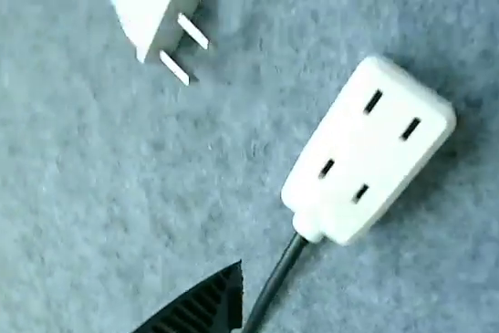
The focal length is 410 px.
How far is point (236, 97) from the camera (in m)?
0.14
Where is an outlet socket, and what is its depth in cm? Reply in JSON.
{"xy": [367, 150], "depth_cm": 11.4}
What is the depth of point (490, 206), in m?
0.12
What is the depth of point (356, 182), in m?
0.12
